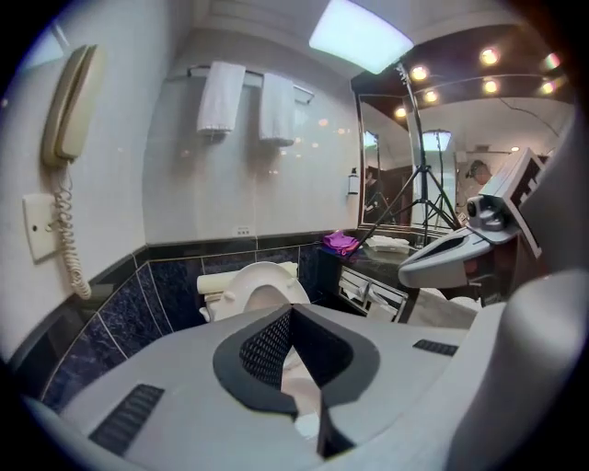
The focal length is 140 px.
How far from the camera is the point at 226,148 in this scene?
0.48 meters

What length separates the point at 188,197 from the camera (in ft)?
1.48

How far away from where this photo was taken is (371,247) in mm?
751

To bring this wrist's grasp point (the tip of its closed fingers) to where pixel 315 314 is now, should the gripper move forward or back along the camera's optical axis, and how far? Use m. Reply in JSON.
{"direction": "back", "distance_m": 0.022}

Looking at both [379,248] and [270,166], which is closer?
[270,166]

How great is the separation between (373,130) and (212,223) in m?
1.29

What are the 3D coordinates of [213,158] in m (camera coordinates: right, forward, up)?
(-0.308, 0.463, 0.297)

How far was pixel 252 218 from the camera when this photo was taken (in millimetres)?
587

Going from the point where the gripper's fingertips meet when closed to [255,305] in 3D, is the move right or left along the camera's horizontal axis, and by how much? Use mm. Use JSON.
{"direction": "left", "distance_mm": 132}

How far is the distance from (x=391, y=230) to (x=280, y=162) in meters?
0.84

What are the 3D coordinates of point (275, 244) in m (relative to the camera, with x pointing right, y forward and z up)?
(-0.078, 0.659, -0.047)

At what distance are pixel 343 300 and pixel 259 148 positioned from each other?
0.82 meters

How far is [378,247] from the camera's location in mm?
716

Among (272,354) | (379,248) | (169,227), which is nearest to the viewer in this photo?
(272,354)

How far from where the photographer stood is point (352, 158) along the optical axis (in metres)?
0.80

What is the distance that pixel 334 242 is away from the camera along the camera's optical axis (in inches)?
29.30

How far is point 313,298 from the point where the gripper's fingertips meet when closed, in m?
0.84

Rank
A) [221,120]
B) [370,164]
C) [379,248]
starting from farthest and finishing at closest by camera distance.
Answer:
[370,164], [379,248], [221,120]

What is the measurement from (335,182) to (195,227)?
0.75 m

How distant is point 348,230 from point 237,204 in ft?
2.29

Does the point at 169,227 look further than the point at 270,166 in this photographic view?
No

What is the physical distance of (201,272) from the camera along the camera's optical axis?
1.700ft

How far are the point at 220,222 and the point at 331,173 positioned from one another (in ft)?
2.10

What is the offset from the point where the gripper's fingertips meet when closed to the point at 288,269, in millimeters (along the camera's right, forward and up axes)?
(-24, 515, -110)

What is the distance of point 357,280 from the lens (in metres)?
0.56

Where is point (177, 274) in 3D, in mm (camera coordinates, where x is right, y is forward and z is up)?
(-476, 470, -167)

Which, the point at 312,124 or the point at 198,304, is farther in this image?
the point at 312,124
